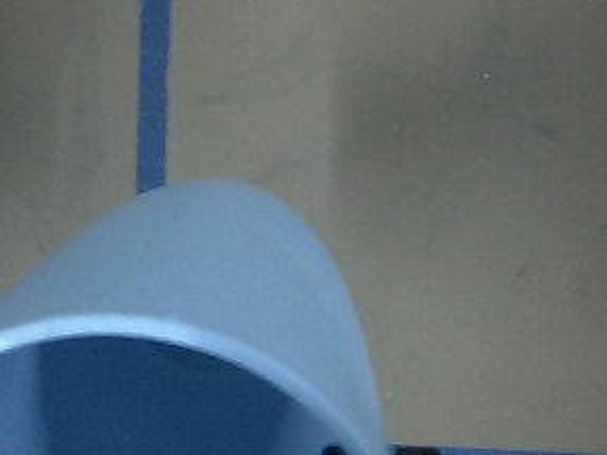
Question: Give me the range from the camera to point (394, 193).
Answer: About 12.9 in.

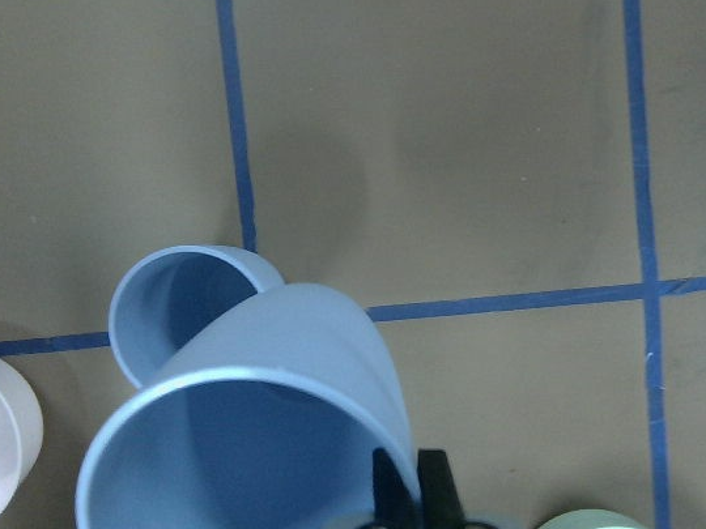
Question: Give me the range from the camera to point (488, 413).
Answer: About 15.2 in.

